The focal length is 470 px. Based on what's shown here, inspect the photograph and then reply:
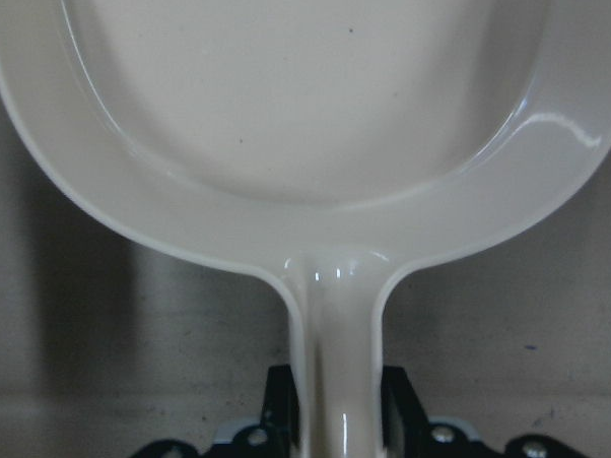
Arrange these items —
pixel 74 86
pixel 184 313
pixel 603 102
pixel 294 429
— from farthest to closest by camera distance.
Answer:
pixel 184 313, pixel 74 86, pixel 603 102, pixel 294 429

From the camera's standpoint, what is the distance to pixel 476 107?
202 millimetres

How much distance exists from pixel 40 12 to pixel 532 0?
0.649 ft

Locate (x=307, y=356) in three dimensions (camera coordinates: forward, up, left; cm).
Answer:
(14.7, -4.0, 0.0)

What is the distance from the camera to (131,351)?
0.259 meters

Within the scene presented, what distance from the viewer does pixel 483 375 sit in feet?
0.885

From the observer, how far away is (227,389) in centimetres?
26.4

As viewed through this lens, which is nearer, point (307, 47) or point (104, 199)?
point (104, 199)

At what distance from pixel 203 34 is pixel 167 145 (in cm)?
4.8

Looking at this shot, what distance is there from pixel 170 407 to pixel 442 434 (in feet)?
0.635

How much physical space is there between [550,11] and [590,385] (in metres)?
0.206

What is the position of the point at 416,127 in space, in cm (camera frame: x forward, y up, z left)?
(20.3, 4.4, -4.8)

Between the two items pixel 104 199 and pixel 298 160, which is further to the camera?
pixel 298 160

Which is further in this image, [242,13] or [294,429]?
[242,13]

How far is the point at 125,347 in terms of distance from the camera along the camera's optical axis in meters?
0.259

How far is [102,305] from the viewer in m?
0.255

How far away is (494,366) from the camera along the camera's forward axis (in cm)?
26.9

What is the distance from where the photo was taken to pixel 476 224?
6.36 inches

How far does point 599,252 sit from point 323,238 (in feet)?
0.599

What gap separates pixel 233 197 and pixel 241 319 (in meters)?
0.086

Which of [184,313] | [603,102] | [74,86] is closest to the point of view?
[603,102]

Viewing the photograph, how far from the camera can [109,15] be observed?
191mm

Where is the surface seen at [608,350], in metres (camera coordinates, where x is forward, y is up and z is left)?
(0.271, -0.070, -0.174)
